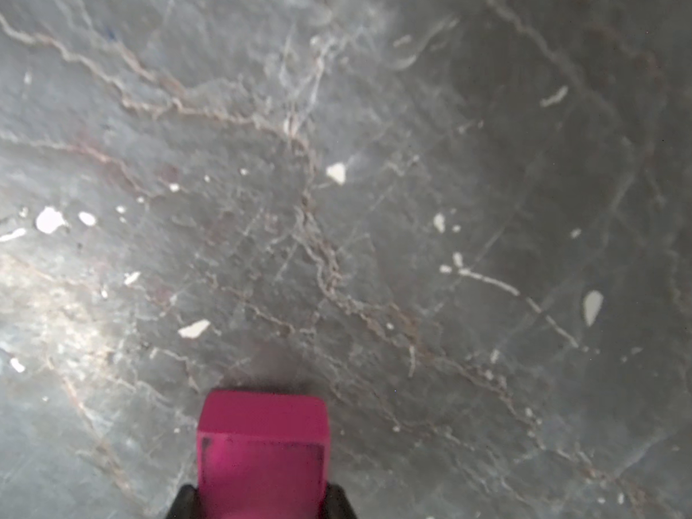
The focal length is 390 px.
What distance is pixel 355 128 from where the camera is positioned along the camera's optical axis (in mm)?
80

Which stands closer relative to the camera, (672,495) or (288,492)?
(288,492)

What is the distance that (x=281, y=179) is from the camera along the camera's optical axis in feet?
0.26

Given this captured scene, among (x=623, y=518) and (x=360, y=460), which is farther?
(x=623, y=518)

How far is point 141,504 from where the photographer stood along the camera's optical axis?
0.09 m

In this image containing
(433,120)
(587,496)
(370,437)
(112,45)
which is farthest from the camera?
(587,496)

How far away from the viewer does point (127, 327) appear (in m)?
0.08

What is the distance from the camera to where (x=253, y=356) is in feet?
0.29

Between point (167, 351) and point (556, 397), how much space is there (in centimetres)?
10.7

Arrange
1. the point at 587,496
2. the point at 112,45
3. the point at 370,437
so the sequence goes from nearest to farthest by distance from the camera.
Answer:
1. the point at 112,45
2. the point at 370,437
3. the point at 587,496

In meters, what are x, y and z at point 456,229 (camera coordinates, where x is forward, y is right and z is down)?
(0.094, 0.024, -0.006)

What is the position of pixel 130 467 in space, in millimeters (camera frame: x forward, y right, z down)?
(86, -54, 49)

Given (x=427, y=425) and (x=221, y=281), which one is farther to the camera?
(x=427, y=425)

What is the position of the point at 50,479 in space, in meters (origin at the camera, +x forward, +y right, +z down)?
(0.080, -0.073, 0.051)

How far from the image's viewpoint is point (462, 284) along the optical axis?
0.326 ft

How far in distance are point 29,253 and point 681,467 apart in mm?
197

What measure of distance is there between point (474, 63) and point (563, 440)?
103mm

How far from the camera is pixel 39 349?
7.1 centimetres

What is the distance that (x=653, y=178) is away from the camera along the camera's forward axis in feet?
0.35

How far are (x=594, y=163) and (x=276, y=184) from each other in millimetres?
71

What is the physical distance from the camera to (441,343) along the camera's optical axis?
10.3 cm
